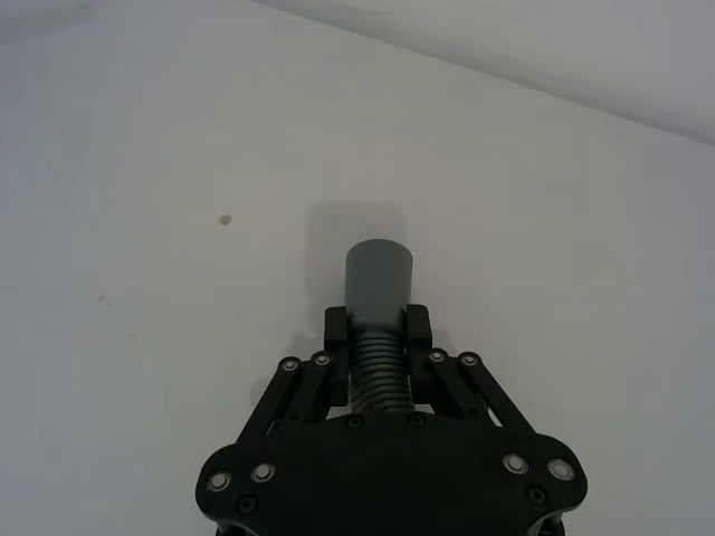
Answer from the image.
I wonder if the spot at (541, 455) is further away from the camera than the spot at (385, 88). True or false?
False
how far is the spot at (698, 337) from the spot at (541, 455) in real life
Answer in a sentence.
The estimated distance from the spot at (698, 337) to the spot at (541, 455) is 12.5 cm.
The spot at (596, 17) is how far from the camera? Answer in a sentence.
Seen from the camera, the spot at (596, 17) lies at a depth of 24.2 cm.
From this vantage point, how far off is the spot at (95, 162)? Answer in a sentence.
The distance between the camera and the spot at (95, 162) comes out to 21.9 cm.
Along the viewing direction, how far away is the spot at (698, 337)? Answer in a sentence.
The distance between the camera and the spot at (698, 337) comes out to 18.1 cm.
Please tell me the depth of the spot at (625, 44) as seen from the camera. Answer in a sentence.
The distance between the lens and the spot at (625, 44) is 24.6 cm.
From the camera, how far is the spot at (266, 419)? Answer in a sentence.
Looking through the camera, the spot at (266, 419) is about 13.1 cm away.
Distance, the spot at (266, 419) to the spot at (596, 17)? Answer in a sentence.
Between the spot at (266, 419) and the spot at (596, 17), the distance is 26.8 cm.
